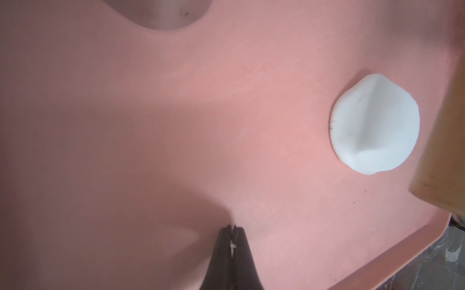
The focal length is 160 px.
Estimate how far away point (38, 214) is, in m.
0.065
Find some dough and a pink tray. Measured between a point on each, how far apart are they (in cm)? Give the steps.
Dough: at (375, 115), depth: about 12.9 cm
Pink tray: at (165, 137), depth: about 8.0 cm
Difference across the image: about 14.7 cm
Depth difference = 12.9 - 8.0 = 4.9 cm
Distance = sqrt(difference across the image^2 + depth difference^2) = sqrt(14.7^2 + 4.9^2) = 15.5 cm
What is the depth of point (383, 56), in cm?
13.5
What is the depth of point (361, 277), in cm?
14.9
